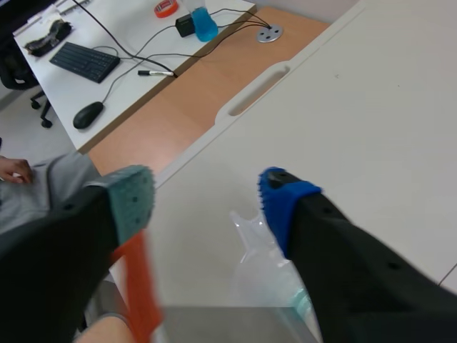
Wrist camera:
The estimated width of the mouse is 5.3 cm.
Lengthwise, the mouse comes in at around 10.6 cm.
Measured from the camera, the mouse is 81.7 cm away.
